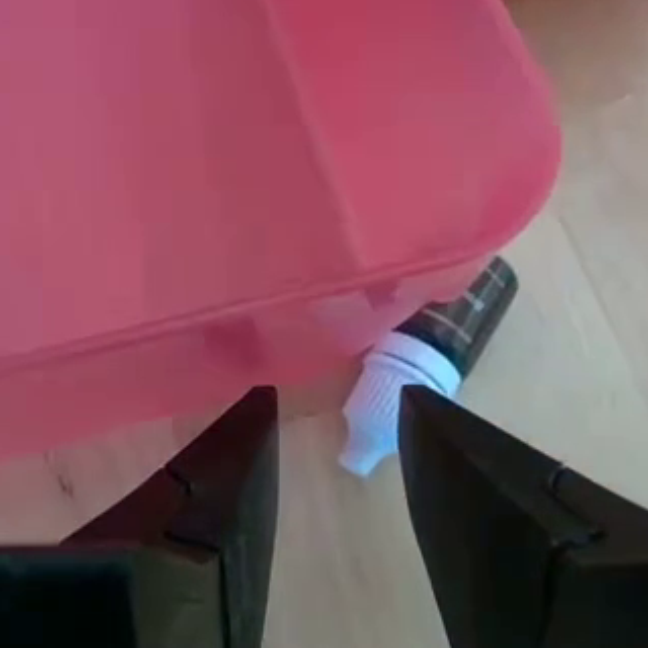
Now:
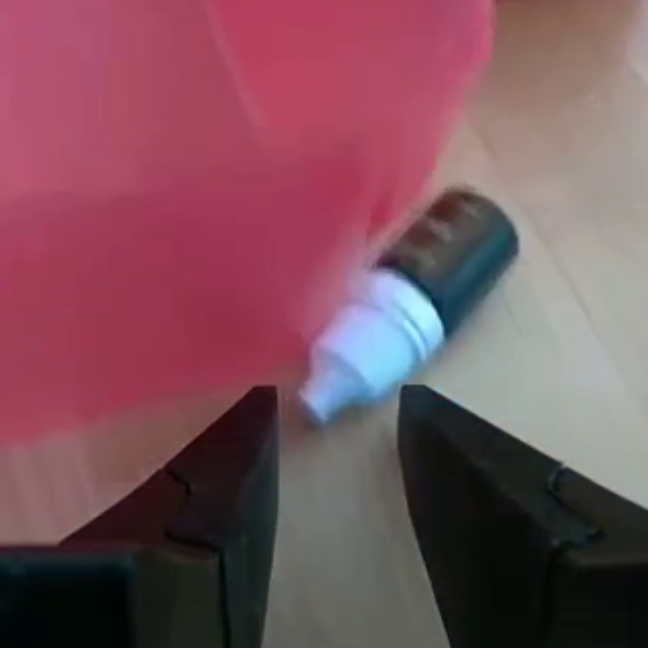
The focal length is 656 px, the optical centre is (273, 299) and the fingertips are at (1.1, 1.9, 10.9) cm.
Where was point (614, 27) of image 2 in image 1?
out of view
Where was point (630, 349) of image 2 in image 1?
[638, 341]
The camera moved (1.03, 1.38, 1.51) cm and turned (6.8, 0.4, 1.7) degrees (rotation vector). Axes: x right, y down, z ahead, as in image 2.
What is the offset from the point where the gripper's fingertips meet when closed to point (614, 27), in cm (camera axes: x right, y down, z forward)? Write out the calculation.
Same point in image 1: out of view, so can't triangulate
Estimated depth ≈ 16.7 cm
Right of the camera = (x - centre x) · depth / focal length = (614 - 273) · 16.7 / 656 = 8.7 cm
Down from the camera = (y - centre y) · depth / focal length = (27 - 299) · 16.7 / 656 = -6.9 cm
Offset = (right, down, depth) - fingertips = (8.7, -6.9, 16.7) - (1.1, 1.9, 10.9) = (7.6, -8.8, 5.8) cm
Between the fingers? no
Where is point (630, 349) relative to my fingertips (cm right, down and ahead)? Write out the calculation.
Same point in image 1: (638, 341)
Lens distortion: small
With the camera's turn undone = (638, 341) rotated by (-6.8, -0.4, -1.7) degrees = (639, 409)
Disparity in y = 409 - 349 = 60 px
Pixels from centre = 409 - 299 = 110 px
Depth = (focal length · move down - pixels from centre · move ahead) / disparity = (656 · 1.38 - 110 · 1.51) / 60 = (905.28 - 166.1) / 60 = 739.18 / 60 = 12.3 cm
Right of the camera = (x - centre x) · depth / focal length = (630 - 273) · 12.3 / 656 = 6.7 cm
Down from the camera = (y - centre y) · depth / focal length = (349 - 299) · 12.3 / 656 = 0.9 cm
Offset = (right, down, depth) - fingertips = (6.7, 0.9, 12.3) - (1.1, 1.9, 10.9) = (5.6, -1.0, 1.4) cm
Between the fingers? no
